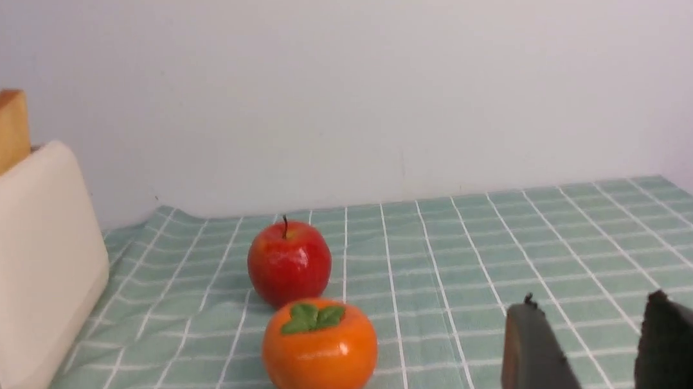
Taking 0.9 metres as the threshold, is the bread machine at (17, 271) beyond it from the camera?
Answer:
no
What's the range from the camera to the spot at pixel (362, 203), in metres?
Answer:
0.742 metres
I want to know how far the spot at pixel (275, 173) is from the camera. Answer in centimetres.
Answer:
71.6 centimetres
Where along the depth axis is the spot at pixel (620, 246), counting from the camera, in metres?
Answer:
0.570 metres
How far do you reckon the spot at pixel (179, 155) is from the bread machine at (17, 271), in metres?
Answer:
0.302 metres
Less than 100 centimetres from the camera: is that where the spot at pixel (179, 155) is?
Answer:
yes
